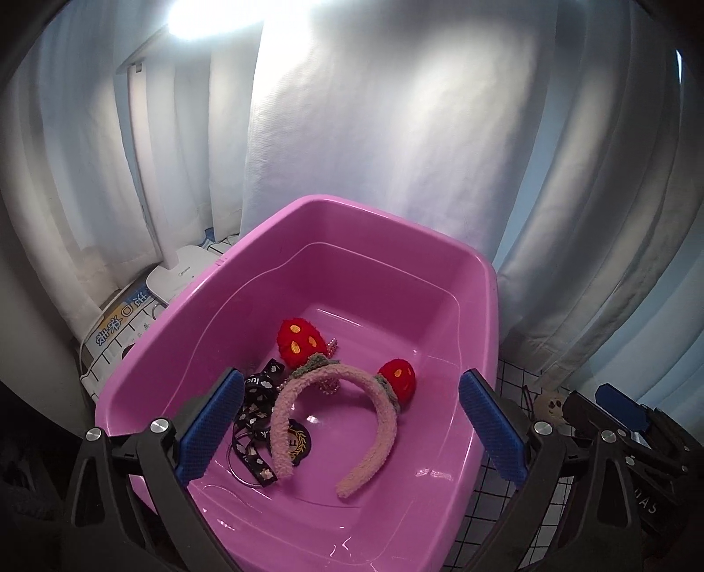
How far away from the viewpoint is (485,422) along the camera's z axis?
81mm

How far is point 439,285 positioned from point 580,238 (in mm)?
200

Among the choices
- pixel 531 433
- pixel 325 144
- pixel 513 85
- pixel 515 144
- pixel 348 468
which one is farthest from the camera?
pixel 325 144

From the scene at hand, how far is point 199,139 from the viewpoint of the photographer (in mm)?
398

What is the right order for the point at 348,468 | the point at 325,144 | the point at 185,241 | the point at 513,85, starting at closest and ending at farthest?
the point at 513,85 → the point at 348,468 → the point at 325,144 → the point at 185,241

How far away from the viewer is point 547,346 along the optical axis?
1.145ft

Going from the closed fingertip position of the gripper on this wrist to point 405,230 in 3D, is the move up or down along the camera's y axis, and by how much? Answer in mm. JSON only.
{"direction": "up", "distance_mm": 107}

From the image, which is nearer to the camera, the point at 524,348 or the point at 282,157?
the point at 282,157

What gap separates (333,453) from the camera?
0.291m

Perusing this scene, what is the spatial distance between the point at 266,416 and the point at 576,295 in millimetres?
437

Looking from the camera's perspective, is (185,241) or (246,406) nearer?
(246,406)

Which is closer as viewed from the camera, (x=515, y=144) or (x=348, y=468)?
(x=515, y=144)

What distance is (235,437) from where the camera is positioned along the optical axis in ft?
0.901

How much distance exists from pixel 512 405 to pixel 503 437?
0.013 metres

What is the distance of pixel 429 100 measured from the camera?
9.15 inches

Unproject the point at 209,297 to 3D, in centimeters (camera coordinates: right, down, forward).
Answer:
(-12.8, 0.5, 21.8)

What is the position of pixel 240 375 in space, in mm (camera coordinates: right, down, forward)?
(-48, 36, 104)

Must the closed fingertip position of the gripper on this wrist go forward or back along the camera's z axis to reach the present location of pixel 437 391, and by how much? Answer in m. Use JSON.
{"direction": "forward", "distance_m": 0.130}

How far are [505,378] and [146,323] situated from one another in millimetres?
623

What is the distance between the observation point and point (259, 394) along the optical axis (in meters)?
0.292

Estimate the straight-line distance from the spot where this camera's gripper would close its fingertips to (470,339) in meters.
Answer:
0.156

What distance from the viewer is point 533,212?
247mm

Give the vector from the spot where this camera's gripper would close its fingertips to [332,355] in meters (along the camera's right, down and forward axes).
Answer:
(-0.030, 0.057, 0.253)

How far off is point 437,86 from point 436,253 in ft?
0.644

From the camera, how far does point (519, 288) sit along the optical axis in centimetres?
30.4

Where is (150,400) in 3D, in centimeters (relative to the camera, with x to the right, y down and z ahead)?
(-16.5, 8.9, 16.3)

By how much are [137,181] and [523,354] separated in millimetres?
693
